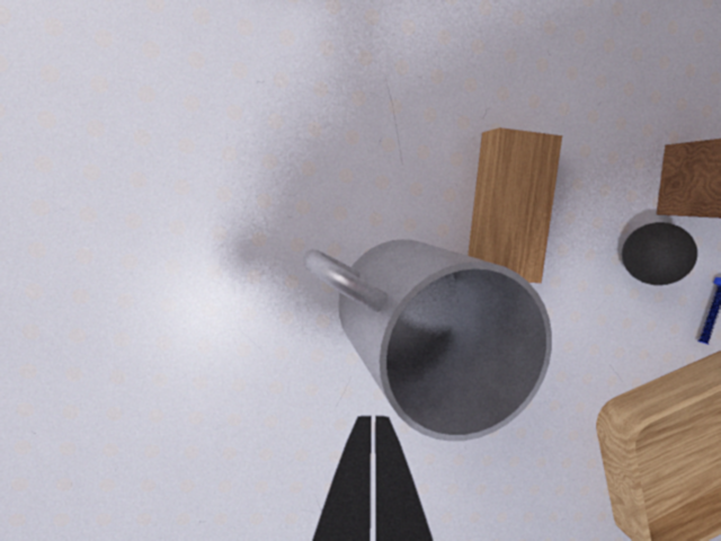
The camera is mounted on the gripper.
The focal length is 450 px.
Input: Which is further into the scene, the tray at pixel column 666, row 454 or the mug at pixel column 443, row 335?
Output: I'd go with the tray.
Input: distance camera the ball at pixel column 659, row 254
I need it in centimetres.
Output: It's roughly 28.5 centimetres from the lens.
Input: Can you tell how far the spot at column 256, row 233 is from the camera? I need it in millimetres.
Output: Estimated at 263 millimetres.
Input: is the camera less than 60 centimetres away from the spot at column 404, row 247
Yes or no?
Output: Yes.
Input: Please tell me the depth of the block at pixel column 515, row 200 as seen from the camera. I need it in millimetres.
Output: Its depth is about 273 millimetres.
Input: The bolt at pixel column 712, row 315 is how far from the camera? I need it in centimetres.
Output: Around 34.0 centimetres.
